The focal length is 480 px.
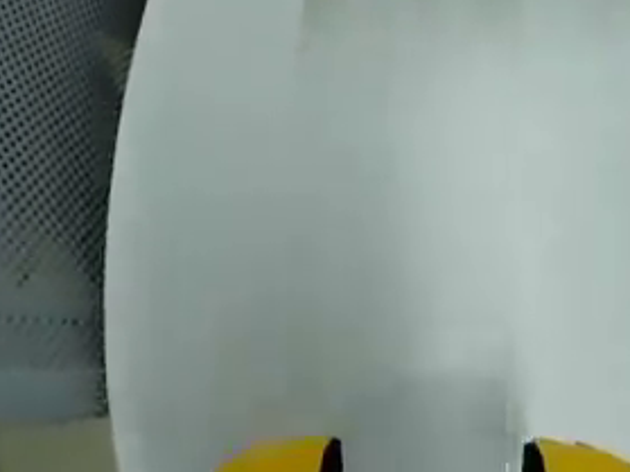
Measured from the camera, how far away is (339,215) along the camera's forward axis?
0.144 m

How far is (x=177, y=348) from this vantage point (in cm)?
14.6

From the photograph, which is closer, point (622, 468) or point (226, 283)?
point (622, 468)

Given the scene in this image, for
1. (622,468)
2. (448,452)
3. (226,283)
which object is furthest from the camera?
(226,283)

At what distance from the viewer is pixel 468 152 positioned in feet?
0.459

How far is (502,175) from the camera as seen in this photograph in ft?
0.448

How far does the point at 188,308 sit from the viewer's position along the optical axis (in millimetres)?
148

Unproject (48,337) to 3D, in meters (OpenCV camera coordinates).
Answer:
(-0.092, 0.033, 0.141)

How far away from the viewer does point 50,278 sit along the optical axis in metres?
0.148

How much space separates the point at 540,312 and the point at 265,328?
0.082m

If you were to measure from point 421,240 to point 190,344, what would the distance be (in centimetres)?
7.9

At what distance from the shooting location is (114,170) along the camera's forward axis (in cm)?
16.1

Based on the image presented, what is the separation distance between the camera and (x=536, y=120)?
138 mm

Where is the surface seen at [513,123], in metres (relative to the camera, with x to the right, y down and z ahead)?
(0.062, -0.036, 0.139)

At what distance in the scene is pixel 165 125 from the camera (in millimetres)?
161

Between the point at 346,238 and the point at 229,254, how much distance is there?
37mm

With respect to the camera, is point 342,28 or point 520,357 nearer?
point 520,357

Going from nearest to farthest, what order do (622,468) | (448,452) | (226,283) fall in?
(622,468), (448,452), (226,283)

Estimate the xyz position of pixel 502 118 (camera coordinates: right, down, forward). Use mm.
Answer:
(58, -38, 140)

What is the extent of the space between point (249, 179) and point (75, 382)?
3.65 inches

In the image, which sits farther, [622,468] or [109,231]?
[109,231]

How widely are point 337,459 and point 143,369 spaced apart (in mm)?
79

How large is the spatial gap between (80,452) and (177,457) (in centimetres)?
4.9
